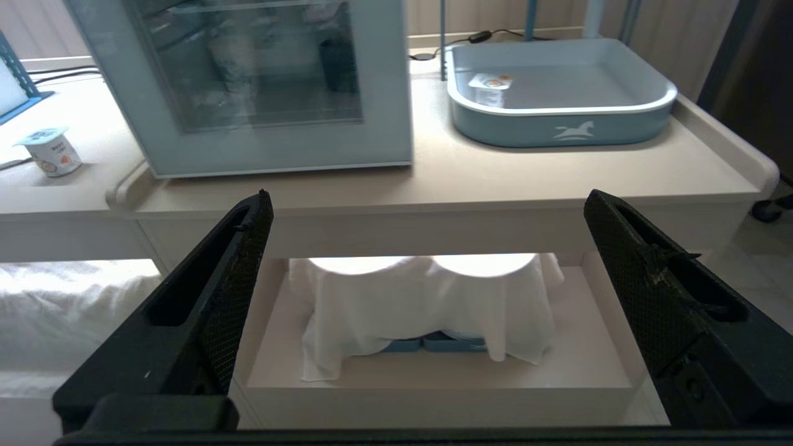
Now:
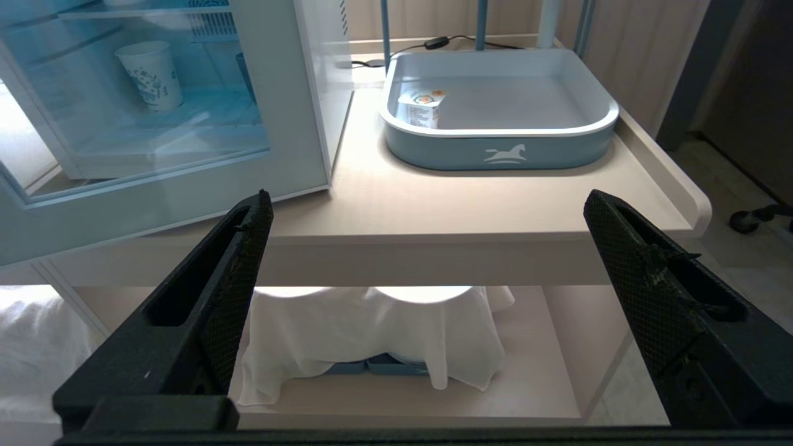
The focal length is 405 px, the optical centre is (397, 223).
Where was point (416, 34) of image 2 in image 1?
[459, 30]
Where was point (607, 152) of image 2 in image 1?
[664, 130]
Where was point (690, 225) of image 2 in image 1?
[757, 189]
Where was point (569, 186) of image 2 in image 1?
[631, 159]
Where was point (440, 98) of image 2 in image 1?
[508, 82]
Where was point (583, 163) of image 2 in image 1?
[643, 139]
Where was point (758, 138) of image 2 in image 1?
[779, 129]
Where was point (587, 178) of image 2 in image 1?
[650, 152]
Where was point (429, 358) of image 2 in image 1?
[487, 333]
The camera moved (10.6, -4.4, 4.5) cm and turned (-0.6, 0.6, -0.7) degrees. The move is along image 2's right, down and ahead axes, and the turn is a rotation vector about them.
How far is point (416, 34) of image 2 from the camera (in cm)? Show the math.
Same point in image 1: (459, 30)
Lens distortion: small
Corrected for the turn = (459, 30) rotated by (0.6, -0.6, 0.7) degrees = (457, 26)
Shift in x = 457 − 416 = 41 px
Pixels from centre = 457 − 397 = 60 px
Depth = (focal length × move right − pixels from centre × move ahead) ÷ shift = (405 × 10.6 − 60 × 4.5) ÷ 41 = (4293 − 270) ÷ 41 = 4023 ÷ 41 = 98.1 cm
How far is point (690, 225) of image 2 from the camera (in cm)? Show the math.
Same point in image 1: (757, 189)
Lens distortion: small
Corrected for the turn = (757, 189) rotated by (0.6, -0.6, 0.7) degrees = (750, 189)
Shift in x = 750 − 690 = 60 px
Pixels from centre = 750 − 397 = 353 px
Depth = (focal length × move right − pixels from centre × move ahead) ÷ shift = (405 × 10.6 − 353 × 4.5) ÷ 60 = (4293 − 1588.5) ÷ 60 = 2704.5 ÷ 60 = 45.1 cm
